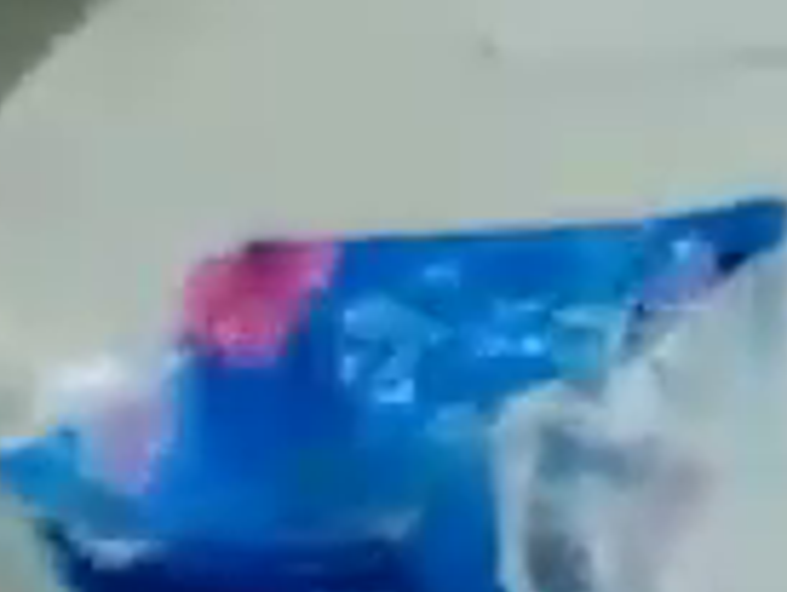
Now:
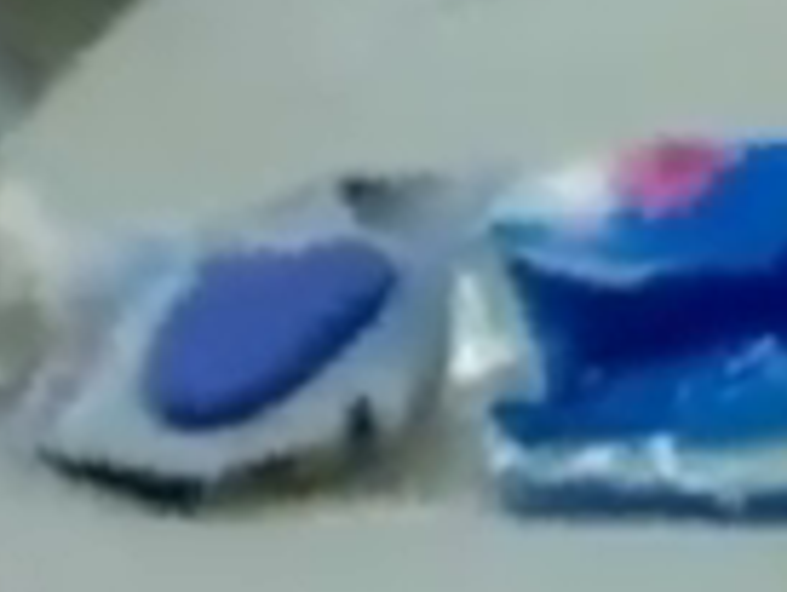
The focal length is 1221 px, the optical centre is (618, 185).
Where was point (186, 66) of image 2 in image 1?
[145, 92]
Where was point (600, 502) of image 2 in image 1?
out of view
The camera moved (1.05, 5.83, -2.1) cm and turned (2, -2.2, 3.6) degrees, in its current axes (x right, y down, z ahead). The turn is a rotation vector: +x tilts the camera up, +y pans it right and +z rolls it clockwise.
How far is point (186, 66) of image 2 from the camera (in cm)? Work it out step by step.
In image 1: (145, 92)
Lens distortion: too large to triangulate
Depth ≈ 70.3 cm
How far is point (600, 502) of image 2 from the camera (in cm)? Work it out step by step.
In image 1: out of view, so can't triangulate
Depth ≈ 26.0 cm
